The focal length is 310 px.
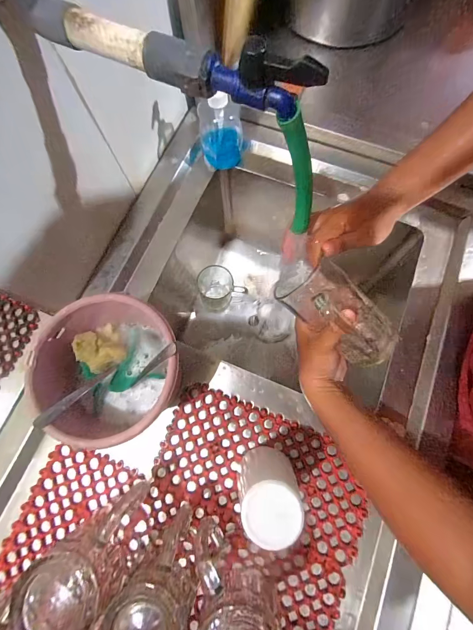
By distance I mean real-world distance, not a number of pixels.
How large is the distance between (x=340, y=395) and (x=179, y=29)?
608mm

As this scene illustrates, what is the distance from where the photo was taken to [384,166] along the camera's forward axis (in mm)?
583

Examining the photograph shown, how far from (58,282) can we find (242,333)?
17.84 inches

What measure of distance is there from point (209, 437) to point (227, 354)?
0.356 m

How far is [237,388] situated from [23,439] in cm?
32.2

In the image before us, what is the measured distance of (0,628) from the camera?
28.7 centimetres

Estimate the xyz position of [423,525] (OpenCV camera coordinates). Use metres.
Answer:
(0.183, 0.206, 0.301)

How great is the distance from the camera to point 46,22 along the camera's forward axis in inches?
10.46

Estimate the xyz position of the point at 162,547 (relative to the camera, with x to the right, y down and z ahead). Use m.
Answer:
(-0.096, 0.304, 0.401)

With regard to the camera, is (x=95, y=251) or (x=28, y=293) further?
(x=95, y=251)

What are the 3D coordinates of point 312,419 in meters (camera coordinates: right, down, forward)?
(0.113, 0.156, 0.459)

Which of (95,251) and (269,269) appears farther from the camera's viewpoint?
(269,269)

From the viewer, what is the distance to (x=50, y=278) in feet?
1.576

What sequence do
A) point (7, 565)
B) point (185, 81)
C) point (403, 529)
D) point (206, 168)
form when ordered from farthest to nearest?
point (206, 168) → point (7, 565) → point (403, 529) → point (185, 81)

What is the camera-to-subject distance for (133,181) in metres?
0.534

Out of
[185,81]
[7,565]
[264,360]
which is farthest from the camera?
[264,360]

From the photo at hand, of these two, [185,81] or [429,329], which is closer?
[185,81]

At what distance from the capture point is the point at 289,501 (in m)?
0.290

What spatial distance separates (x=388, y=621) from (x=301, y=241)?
1.586 ft

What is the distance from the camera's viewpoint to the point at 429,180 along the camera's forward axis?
369mm

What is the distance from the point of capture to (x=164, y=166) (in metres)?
0.575

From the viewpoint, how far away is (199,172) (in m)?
0.583

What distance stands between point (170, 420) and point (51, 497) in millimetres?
194
